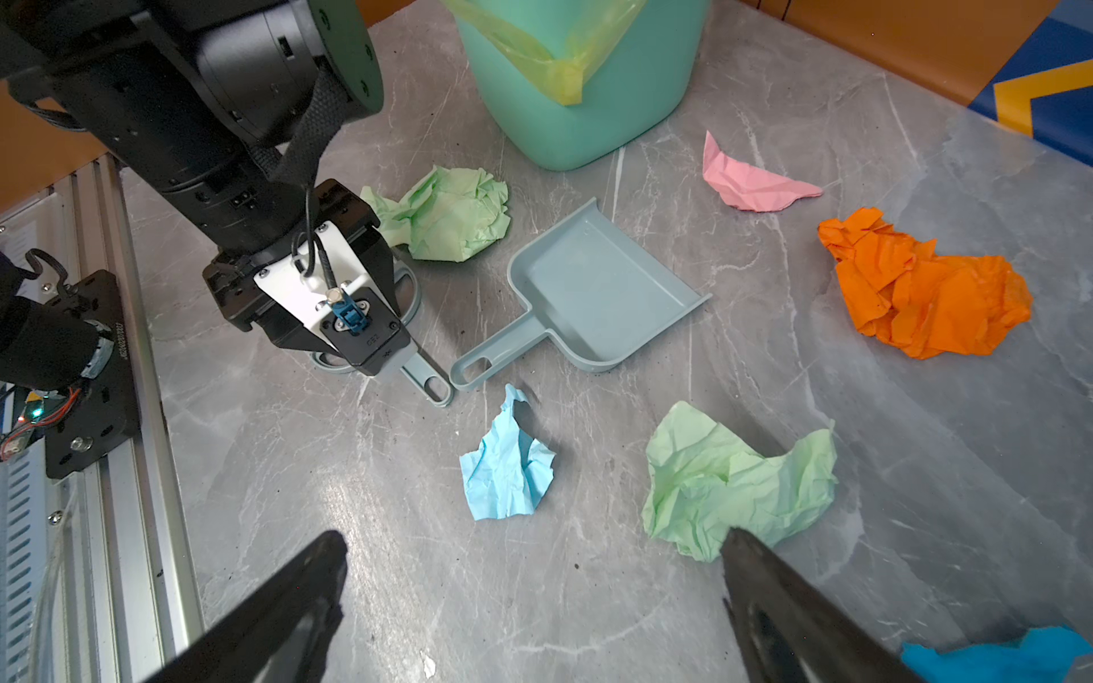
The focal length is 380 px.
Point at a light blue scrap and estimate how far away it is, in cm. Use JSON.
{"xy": [505, 468], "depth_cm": 25.3}
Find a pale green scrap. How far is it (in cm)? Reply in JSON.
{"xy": [738, 479], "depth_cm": 20.8}
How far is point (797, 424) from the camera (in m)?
0.252
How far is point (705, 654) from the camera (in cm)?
21.2
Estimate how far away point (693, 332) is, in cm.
28.8
